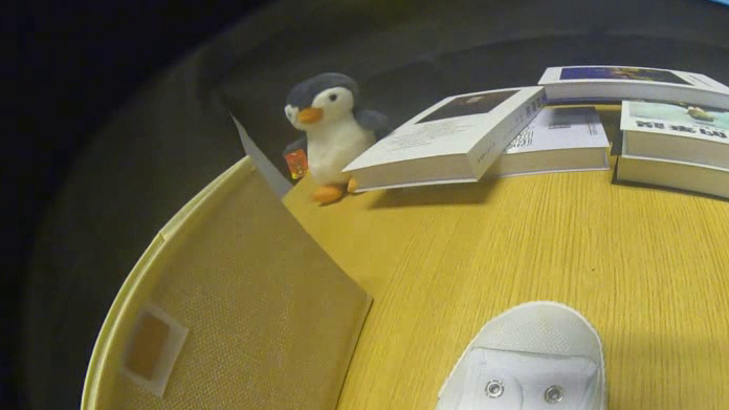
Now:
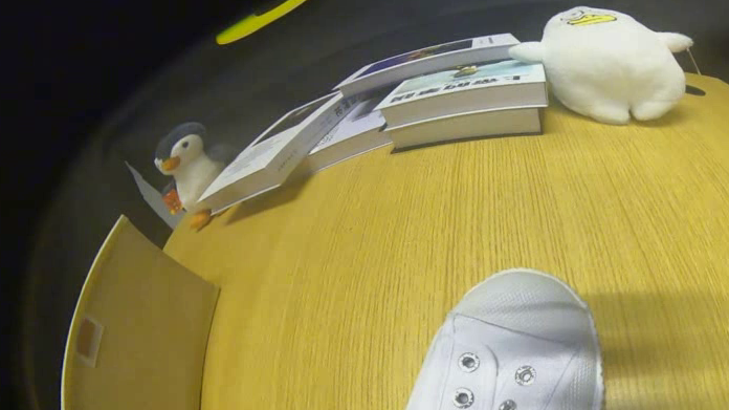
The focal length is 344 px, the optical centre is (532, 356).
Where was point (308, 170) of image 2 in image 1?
[499, 172]
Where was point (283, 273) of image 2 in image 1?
[485, 296]
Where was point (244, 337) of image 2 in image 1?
[417, 367]
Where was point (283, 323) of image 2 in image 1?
hidden
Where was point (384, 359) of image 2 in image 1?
out of view
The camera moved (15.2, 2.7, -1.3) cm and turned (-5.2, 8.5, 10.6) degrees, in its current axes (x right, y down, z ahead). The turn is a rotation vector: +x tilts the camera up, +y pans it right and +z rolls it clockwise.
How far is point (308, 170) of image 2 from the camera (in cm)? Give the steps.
Same point in image 1: (499, 172)
Lens distortion: too large to triangulate
Estimated depth ≈ 30.1 cm
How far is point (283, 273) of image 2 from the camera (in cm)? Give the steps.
Same point in image 1: (485, 296)
Lens distortion: too large to triangulate
Estimated depth ≈ 25.5 cm
